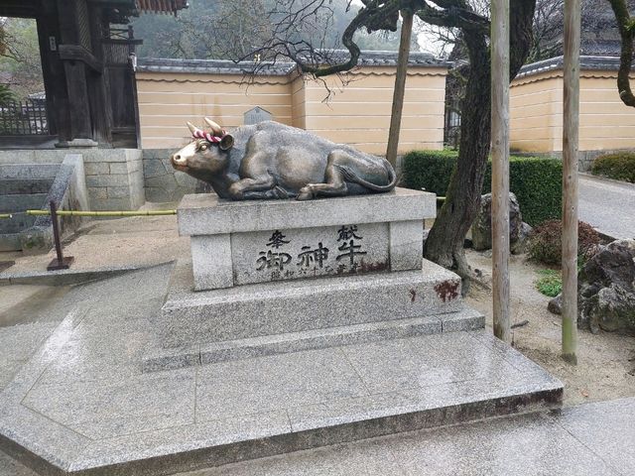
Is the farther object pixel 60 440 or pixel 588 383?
pixel 588 383

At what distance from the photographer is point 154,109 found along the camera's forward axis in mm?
13266

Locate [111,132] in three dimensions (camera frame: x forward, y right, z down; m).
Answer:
(13.44, -5.99, -3.07)

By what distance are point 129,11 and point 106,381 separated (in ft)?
44.3

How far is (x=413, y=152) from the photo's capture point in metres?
13.5

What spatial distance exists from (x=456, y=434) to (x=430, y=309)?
1384mm

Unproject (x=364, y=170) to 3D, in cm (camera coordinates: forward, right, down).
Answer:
(430, 44, -63)

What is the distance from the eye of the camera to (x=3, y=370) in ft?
12.9

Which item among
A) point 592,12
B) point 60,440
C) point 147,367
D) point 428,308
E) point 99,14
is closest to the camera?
point 60,440

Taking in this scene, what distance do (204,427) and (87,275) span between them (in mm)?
4532

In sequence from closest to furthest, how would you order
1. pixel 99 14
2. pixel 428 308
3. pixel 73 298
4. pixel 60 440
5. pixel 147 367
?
1. pixel 60 440
2. pixel 147 367
3. pixel 428 308
4. pixel 73 298
5. pixel 99 14

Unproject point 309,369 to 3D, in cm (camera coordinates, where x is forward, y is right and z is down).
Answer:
(349, -6, 99)

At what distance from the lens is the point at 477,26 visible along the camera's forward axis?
5359mm

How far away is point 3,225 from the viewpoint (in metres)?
8.58

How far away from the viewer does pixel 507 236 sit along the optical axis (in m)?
3.77

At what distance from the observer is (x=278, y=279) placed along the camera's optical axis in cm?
414

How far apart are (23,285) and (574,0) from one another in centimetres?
712

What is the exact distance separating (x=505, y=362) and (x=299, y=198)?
2.11 metres

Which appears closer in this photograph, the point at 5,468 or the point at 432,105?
the point at 5,468

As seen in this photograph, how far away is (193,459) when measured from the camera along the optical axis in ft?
8.71

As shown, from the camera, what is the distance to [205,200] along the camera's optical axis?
14.1ft

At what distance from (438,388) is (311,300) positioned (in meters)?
1.24

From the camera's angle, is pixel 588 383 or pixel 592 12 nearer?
pixel 588 383
